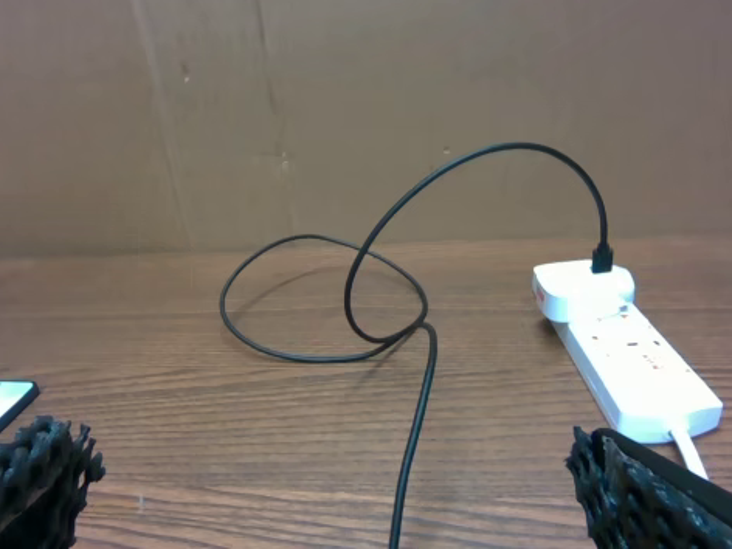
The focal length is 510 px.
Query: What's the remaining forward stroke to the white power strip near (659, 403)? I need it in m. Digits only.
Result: 0.175
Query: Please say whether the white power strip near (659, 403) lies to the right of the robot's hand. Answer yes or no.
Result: Yes
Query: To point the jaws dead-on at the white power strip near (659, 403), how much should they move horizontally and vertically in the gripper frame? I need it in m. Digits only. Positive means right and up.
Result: [0.196, -0.133]
